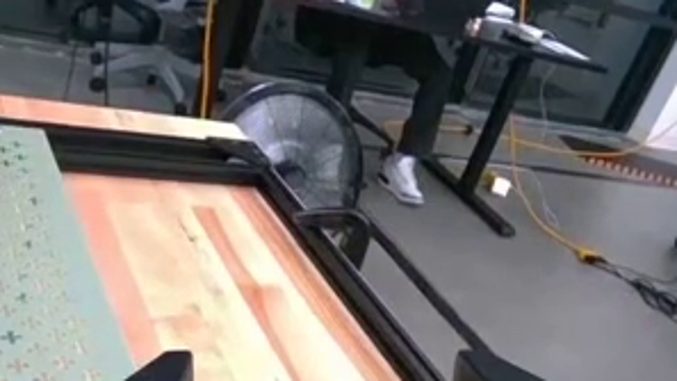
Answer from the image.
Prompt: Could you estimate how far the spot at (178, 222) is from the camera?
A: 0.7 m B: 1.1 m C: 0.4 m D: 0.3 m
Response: A: 0.7 m

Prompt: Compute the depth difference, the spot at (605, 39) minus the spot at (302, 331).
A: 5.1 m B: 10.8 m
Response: A: 5.1 m

